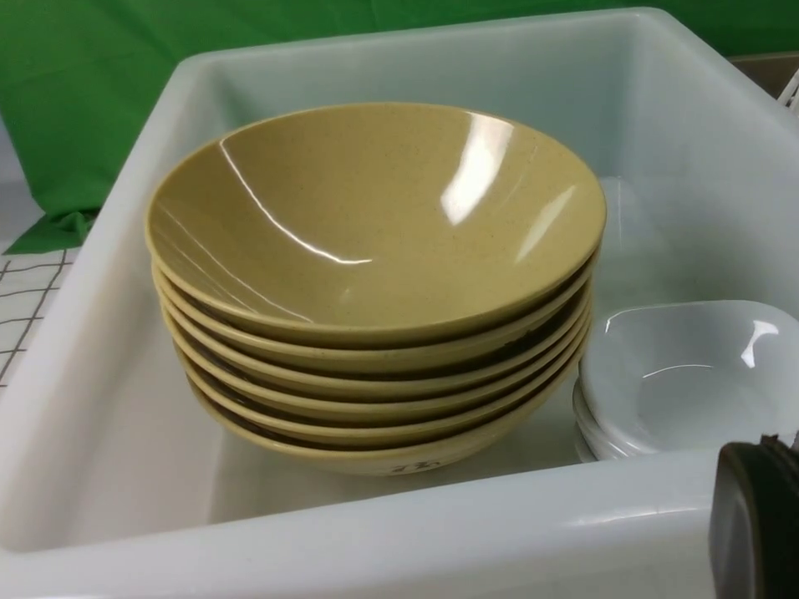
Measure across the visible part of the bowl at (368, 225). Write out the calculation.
Real size ≈ 21.6 cm
Edges: (145, 225), (603, 225)
Size in the image = 603 - 145 = 458 px
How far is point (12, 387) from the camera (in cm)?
29.3
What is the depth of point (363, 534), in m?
0.224
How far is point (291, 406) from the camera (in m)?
0.320
